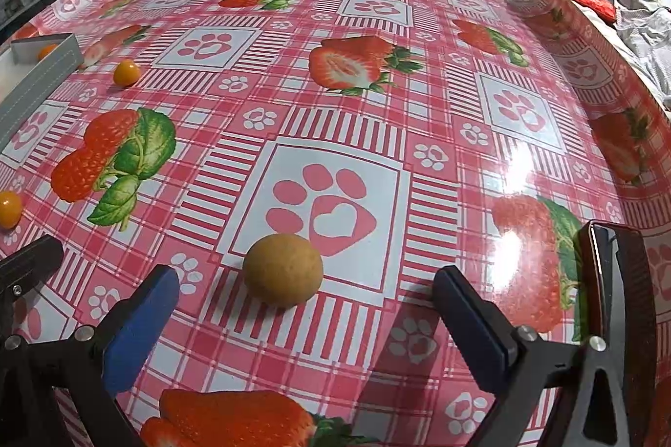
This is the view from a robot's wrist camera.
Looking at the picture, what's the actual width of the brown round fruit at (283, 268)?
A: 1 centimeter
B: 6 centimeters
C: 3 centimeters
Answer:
C: 3 centimeters
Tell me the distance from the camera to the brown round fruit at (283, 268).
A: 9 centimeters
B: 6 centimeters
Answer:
A: 9 centimeters
